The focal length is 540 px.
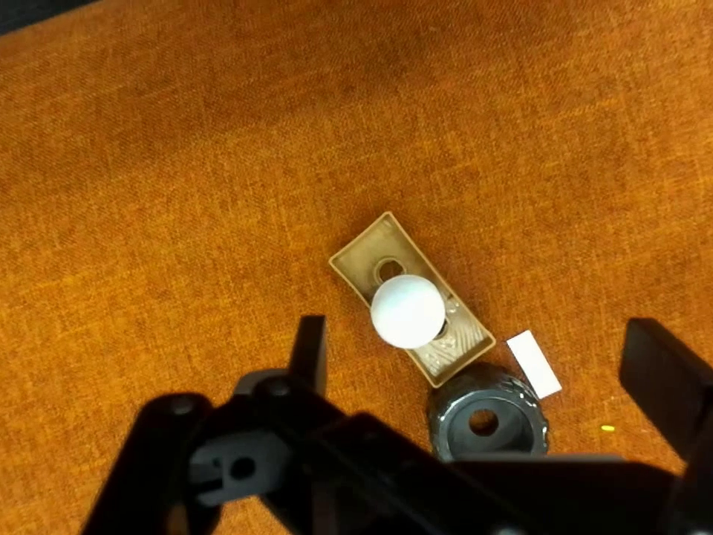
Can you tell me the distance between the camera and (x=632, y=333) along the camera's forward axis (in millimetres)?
152

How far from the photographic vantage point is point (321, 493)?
96mm

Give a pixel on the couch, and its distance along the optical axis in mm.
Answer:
(123, 223), 298 mm

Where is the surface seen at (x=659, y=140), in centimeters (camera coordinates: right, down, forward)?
(15.6, -6.5, 27.6)

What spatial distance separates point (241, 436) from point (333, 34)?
229 millimetres

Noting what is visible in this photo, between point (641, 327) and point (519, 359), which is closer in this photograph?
point (641, 327)

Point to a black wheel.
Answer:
(506, 432)

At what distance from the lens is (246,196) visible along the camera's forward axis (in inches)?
11.49

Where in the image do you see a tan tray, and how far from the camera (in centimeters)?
(370, 249), 28.9 centimeters

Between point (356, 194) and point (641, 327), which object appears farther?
point (356, 194)

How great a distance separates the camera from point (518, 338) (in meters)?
0.292

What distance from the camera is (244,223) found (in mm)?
293

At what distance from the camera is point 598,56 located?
273 mm

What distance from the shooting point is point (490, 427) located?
291 mm

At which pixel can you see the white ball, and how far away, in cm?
[408,311], 25.9 cm

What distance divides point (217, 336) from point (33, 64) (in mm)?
172

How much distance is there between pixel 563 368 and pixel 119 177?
0.261 m

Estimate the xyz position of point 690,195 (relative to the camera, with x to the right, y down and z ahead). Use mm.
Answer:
(174, -37, 278)

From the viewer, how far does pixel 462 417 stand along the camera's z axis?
0.917 ft

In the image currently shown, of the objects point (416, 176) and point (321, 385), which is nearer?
point (321, 385)

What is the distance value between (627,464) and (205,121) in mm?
258

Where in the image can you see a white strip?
(535, 364)
